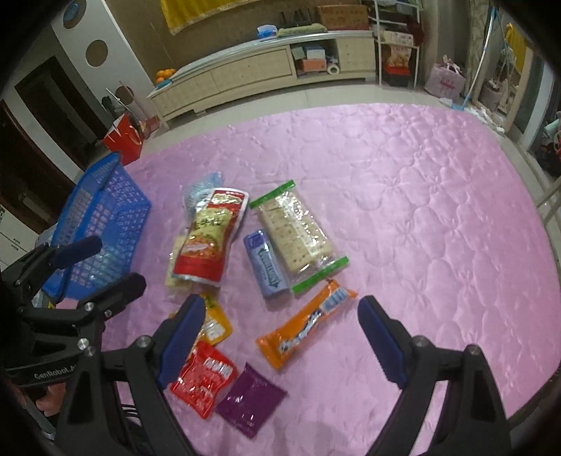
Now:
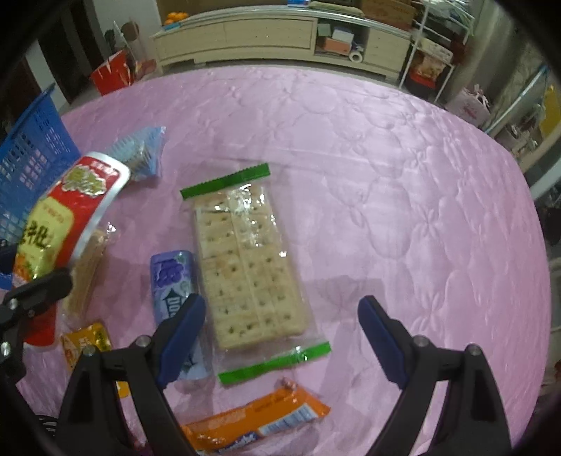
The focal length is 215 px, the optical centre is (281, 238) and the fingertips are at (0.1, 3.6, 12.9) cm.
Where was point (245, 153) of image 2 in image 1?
[277, 177]
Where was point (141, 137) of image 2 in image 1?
[206, 180]
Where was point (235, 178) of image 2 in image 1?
[277, 191]
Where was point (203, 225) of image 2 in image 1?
[268, 217]
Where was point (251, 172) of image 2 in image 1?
[284, 186]
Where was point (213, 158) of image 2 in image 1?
[259, 184]
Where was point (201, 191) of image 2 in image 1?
[260, 202]
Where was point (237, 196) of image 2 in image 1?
[282, 199]
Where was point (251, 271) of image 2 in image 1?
[298, 230]
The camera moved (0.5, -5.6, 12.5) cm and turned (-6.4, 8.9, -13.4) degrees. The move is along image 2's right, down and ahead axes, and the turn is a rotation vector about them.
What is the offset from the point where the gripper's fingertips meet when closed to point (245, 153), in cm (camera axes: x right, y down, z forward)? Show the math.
Match in image 1: (277, 177)
Lens distortion: too large to triangulate
Depth by eye: about 17.8 cm
Right of the camera: about -3.2 cm
Down from the camera: about -7.5 cm
Offset = (right, down, depth) - fingertips = (-3.2, -7.5, 17.8) - (0.1, 3.6, 12.9) = (-3.3, -11.1, 4.9) cm
Between the fingers? no
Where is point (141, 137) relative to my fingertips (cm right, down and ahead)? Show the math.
Match in image 1: (206, 180)
Lens distortion: too large to triangulate
Depth by eye: about 16.6 cm
Right of the camera: about -14.2 cm
Down from the camera: about -10.3 cm
Offset = (right, down, depth) - fingertips = (-14.2, -10.3, 16.6) - (0.1, 3.6, 12.9) = (-14.3, -13.9, 3.7) cm
Between the fingers? no
